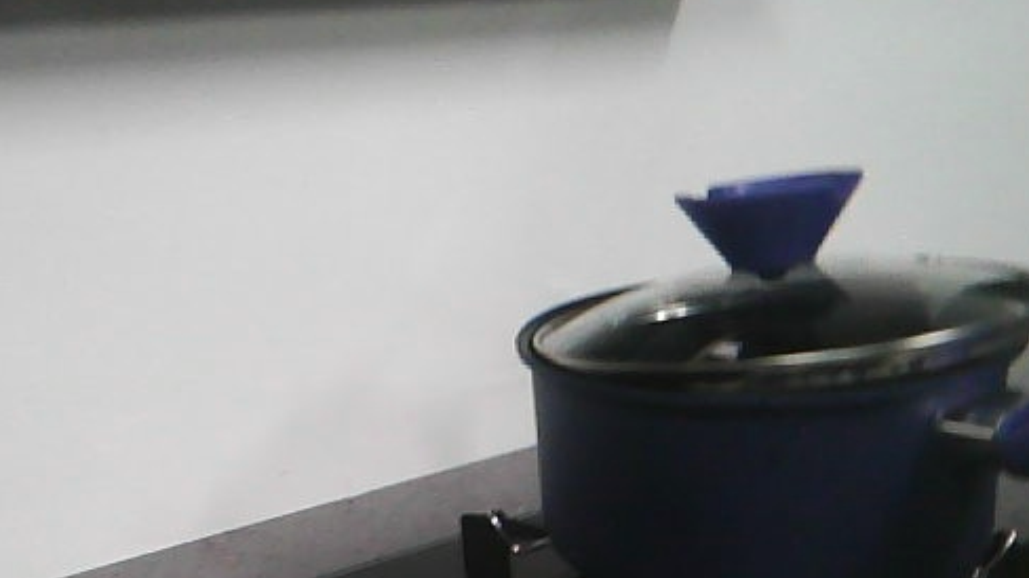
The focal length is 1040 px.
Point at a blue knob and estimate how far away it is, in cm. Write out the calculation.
Pixel: (768, 222)
Edge pixels: (767, 178), (781, 276)
Size in pixels = sqrt((781 - 767)^2 + (276 - 178)^2) = 99 px
Real size ≈ 3.3 cm
Depth = focal length * real size / size in pixels = 1040 * 3.3 / 99 = 34.7 cm
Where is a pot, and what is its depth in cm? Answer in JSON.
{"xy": [743, 488], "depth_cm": 31.3}
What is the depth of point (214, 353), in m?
0.574
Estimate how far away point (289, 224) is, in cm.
57.3
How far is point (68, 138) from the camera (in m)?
0.512
